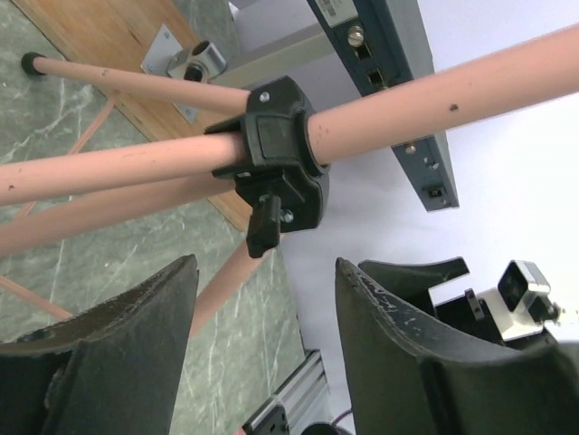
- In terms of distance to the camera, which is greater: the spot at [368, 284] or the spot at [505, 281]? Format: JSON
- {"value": "spot at [505, 281]"}
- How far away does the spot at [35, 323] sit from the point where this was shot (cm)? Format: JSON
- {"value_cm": 31.1}
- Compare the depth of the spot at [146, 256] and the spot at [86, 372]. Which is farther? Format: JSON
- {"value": "spot at [146, 256]"}
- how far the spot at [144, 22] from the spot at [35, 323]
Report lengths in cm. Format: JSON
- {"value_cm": 37.7}
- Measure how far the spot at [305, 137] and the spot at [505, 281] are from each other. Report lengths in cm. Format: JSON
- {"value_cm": 35.6}
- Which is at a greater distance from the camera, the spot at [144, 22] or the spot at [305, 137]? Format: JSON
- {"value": "spot at [144, 22]"}
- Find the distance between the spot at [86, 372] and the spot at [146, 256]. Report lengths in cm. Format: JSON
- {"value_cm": 40.2}
